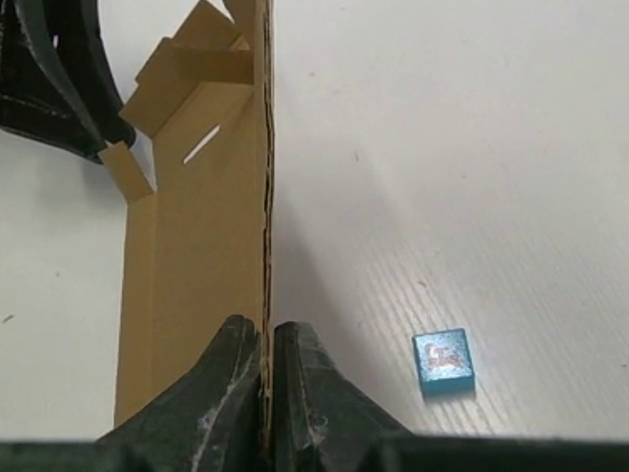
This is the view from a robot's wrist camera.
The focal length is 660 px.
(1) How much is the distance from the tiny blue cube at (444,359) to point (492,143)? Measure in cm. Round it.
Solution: 16 centimeters.
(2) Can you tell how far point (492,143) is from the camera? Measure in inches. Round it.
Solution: 17 inches.
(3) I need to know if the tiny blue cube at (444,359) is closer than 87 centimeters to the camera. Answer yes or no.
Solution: Yes.
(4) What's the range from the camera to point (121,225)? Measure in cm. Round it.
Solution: 47 centimeters.
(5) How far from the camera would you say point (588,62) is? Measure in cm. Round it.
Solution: 45 centimeters.
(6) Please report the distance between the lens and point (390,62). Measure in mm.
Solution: 494 millimeters.
